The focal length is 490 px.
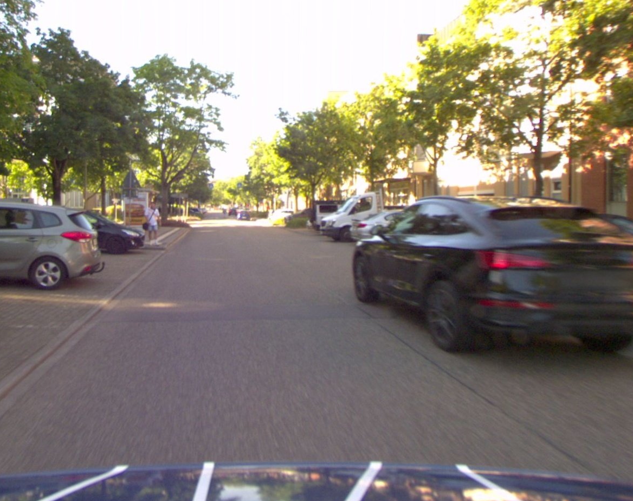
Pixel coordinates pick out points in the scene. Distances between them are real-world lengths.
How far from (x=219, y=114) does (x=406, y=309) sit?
123ft

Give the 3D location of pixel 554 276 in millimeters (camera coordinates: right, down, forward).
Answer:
(1712, 179, 4262)

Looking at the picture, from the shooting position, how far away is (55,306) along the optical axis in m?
7.67

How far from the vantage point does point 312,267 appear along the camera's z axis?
13.3 meters

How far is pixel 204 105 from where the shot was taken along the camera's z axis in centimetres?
3628

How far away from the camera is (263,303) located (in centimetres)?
839

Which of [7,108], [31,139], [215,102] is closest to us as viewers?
[7,108]

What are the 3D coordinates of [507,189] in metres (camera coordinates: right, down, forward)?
(11.25, -3.93, 33.99)

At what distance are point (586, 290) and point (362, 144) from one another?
1419 inches

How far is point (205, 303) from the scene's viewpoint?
8260 mm

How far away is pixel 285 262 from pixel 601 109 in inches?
524

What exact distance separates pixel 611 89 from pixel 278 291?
699 inches

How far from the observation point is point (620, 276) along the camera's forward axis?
416 centimetres

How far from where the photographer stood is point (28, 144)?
24.2 m

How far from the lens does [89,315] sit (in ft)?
23.8

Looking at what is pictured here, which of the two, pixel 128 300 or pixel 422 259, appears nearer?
pixel 422 259

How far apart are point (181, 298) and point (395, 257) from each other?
13.4 feet

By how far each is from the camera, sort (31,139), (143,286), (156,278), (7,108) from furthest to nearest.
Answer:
(31,139)
(7,108)
(156,278)
(143,286)

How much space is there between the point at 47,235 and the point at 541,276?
303 inches

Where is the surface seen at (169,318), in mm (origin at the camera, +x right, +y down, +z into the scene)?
(-2309, 1054, 7333)

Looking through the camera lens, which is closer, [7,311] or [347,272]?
[7,311]

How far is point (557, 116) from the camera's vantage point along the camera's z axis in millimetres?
23936
